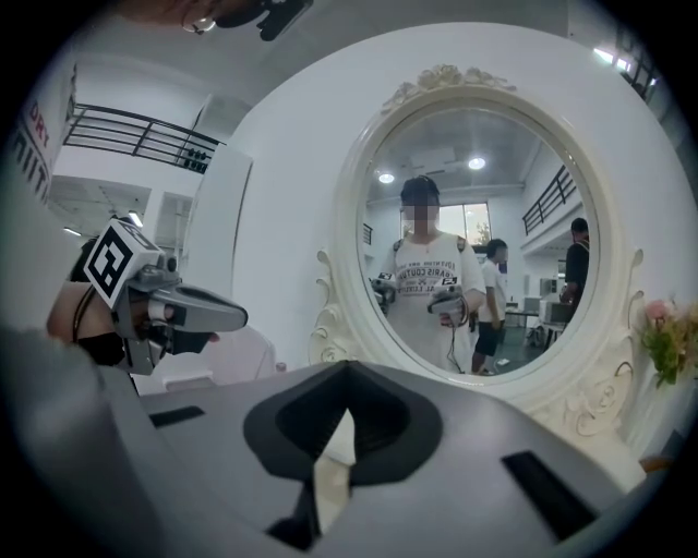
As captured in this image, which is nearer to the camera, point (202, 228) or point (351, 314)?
point (351, 314)

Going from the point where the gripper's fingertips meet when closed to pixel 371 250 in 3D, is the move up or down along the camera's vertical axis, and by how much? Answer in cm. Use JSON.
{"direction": "up", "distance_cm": 11.4}

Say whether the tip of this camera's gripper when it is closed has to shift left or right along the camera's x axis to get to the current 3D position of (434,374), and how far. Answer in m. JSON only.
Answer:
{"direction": "right", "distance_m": 0.148}

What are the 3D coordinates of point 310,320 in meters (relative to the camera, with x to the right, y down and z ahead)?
(-0.113, 0.114, 0.440)

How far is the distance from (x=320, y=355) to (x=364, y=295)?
181mm

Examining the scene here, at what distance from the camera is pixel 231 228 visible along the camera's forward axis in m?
0.80

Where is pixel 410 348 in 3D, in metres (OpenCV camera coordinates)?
(0.108, 0.125, 0.277)

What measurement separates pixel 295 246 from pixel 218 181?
0.77 metres

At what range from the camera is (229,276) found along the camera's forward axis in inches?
31.76

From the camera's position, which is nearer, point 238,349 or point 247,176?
point 238,349

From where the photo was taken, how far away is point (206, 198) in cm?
67.0

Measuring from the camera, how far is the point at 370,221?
0.34 metres

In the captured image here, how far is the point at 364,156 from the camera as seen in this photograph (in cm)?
31.1

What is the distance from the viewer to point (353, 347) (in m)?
0.31

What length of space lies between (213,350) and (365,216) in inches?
39.35

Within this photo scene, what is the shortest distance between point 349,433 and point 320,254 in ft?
1.15

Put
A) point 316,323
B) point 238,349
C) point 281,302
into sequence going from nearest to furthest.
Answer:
1. point 316,323
2. point 281,302
3. point 238,349

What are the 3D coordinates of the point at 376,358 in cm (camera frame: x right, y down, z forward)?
(4.5, 13.8, 27.2)

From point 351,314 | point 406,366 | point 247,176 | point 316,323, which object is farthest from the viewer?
point 247,176

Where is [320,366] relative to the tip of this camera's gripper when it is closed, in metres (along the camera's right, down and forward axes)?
(-0.013, 0.003, -0.008)

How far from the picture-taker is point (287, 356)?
1.613 ft

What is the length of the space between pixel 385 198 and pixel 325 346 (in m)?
0.35

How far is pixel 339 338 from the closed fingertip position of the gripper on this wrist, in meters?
0.24

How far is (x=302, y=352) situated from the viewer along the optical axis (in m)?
0.45

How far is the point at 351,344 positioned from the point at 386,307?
0.10 meters

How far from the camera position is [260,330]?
0.60 m

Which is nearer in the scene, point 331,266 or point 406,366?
point 406,366
